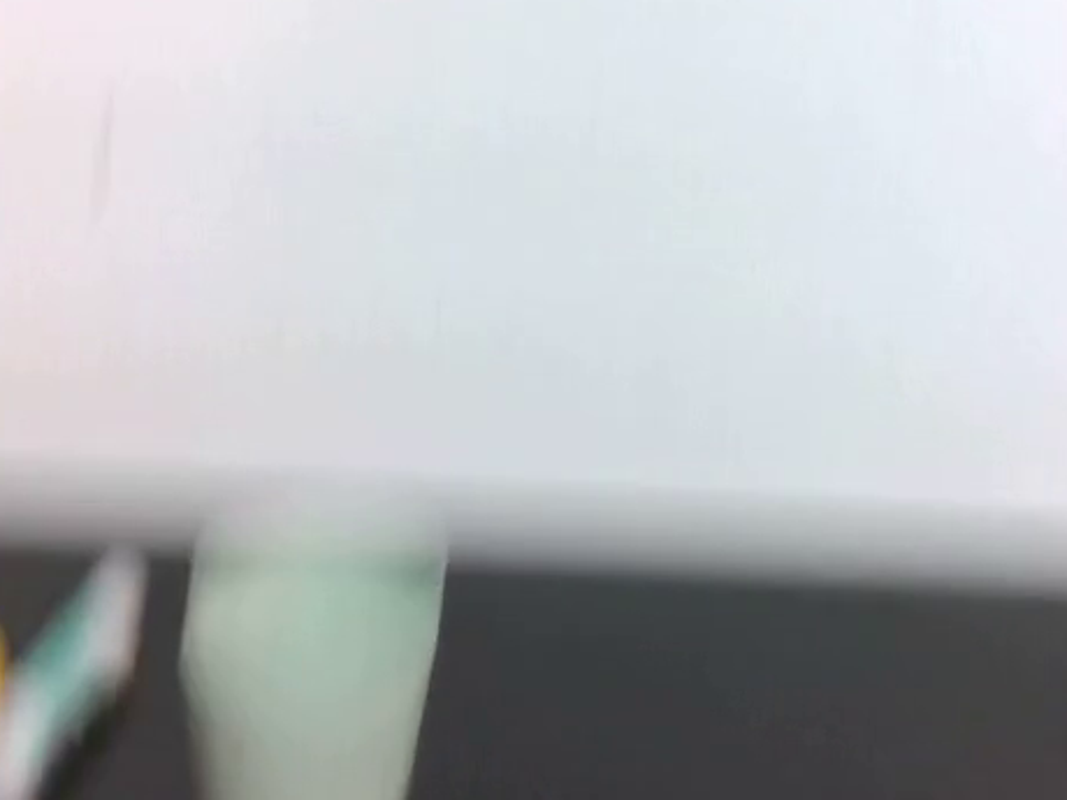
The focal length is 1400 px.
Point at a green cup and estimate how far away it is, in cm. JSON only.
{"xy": [314, 601], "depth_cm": 54.8}
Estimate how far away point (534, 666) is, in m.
0.64
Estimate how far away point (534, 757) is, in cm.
58.9
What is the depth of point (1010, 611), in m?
0.72
